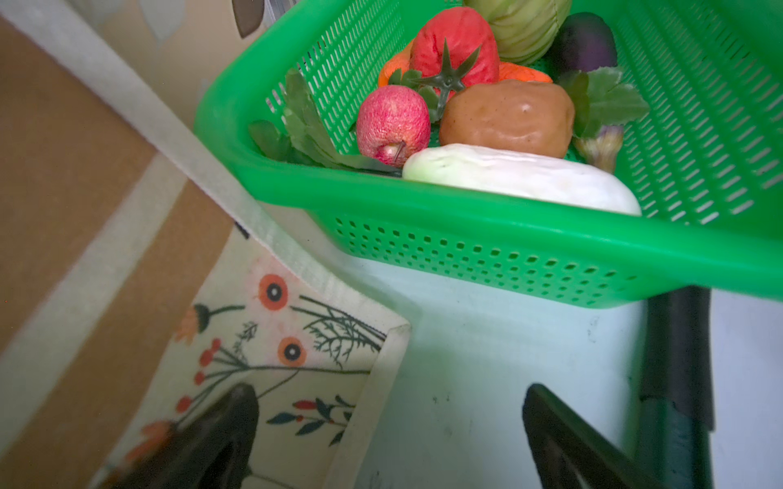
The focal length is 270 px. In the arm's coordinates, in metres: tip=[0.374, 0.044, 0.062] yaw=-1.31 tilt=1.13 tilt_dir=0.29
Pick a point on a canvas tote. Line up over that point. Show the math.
Canvas tote: pixel (271, 338)
Spot straight below the gripper: (393, 422)
Gap right in the image ~ -0.048 m
Gap up in the image ~ 0.024 m
Image right, in the arm's axes = (cos(yaw), sin(yaw)) = (cos(-1.31), sin(-1.31)) = (0.258, -0.966)
Image up, in the arm's axes = (-sin(yaw), cos(yaw)) = (0.966, 0.258)
Move = gap right * image right + gap up * image up = -0.048 * (0.258, -0.966) + 0.024 * (0.966, 0.258) = (0.011, 0.053) m
Goal = tip + move = (0.374, 0.044) + (0.011, 0.053) = (0.385, 0.097) m
Distance to move = sqrt(0.011**2 + 0.053**2) = 0.054 m
Lined up to begin with (within 0.02 m)? 0.054 >= 0.02, so no
